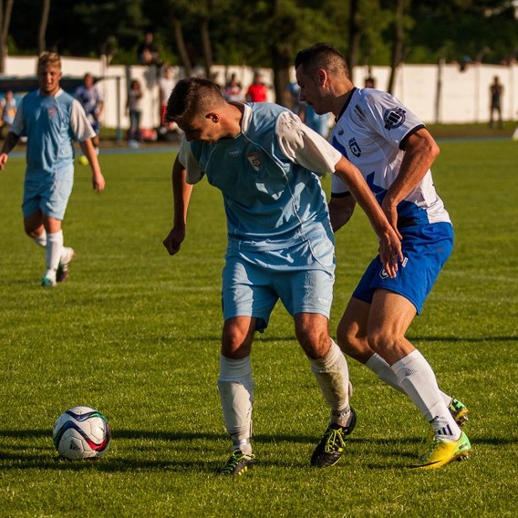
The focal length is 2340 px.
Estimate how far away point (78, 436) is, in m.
11.24
